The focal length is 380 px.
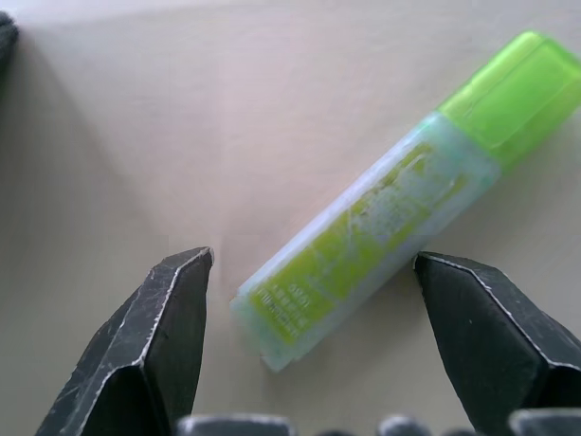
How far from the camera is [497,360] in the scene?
67mm

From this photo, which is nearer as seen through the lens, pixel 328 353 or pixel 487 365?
pixel 487 365

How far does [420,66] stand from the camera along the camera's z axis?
0.105 m

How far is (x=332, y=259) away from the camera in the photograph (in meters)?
0.091

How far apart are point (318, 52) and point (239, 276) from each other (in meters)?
0.070

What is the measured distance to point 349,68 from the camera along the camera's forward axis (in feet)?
0.355

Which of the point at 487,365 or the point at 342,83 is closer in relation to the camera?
the point at 487,365

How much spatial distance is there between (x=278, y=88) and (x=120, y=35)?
57 millimetres

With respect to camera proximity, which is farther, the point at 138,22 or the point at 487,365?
the point at 138,22

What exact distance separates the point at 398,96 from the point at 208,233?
67 mm

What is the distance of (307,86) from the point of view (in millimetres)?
110

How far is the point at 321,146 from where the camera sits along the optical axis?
10.9 centimetres

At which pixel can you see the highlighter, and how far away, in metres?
(385, 220), 0.090 metres

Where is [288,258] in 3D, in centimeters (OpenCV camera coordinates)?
(0.0, 1.0, 9.3)

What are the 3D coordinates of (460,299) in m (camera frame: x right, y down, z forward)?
(0.036, 0.017, 0.079)

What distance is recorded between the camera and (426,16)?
0.341 feet

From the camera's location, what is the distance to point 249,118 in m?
0.113

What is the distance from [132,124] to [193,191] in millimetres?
31
